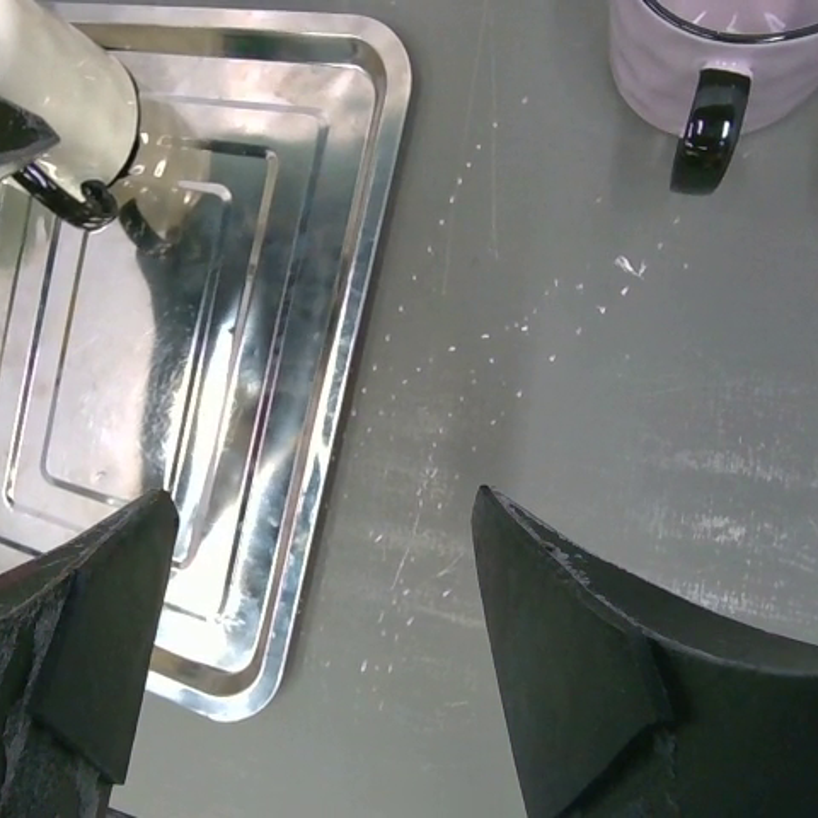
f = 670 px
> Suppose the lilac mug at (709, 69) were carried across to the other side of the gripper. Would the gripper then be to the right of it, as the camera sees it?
Yes.
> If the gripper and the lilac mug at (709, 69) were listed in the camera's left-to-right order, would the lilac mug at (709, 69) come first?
No.
